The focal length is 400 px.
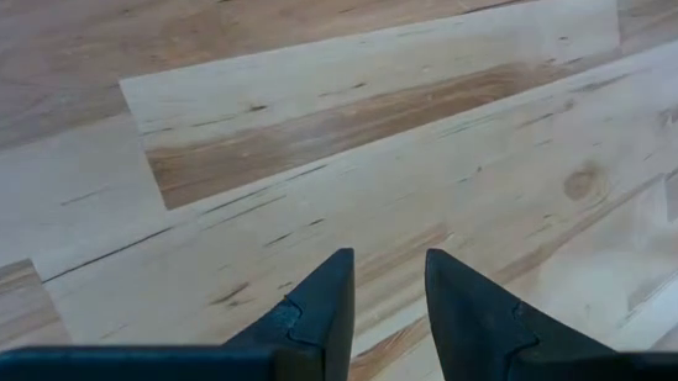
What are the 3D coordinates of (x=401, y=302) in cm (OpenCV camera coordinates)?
(3.0, 5.2, 18.4)

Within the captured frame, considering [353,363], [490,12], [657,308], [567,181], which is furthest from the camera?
[657,308]

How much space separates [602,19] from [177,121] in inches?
9.88

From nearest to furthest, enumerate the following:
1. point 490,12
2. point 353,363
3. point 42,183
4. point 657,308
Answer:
point 42,183, point 353,363, point 490,12, point 657,308

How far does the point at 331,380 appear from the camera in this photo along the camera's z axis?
0.208ft

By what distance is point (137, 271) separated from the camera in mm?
133

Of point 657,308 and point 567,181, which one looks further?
point 657,308

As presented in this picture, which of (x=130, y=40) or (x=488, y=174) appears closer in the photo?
(x=130, y=40)

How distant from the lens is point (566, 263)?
23.9 centimetres

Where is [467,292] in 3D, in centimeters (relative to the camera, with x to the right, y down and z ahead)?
(2.5, 2.0, 7.7)

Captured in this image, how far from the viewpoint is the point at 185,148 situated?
5.40 inches

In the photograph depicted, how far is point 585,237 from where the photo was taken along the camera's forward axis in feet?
0.807

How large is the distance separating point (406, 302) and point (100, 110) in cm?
14.3

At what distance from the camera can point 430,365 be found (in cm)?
19.5

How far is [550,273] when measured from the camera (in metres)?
0.232

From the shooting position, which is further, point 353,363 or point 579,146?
point 579,146

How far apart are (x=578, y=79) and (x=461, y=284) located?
20.8 centimetres

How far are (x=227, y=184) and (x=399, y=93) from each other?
8.3cm

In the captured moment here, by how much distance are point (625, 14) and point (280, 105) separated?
0.793 ft

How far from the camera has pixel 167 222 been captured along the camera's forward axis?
0.447ft

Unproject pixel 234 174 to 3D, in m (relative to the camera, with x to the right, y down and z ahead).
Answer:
(-0.037, -0.006, 0.145)

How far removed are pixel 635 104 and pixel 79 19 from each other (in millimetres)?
310

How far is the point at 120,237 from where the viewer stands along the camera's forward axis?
0.427ft
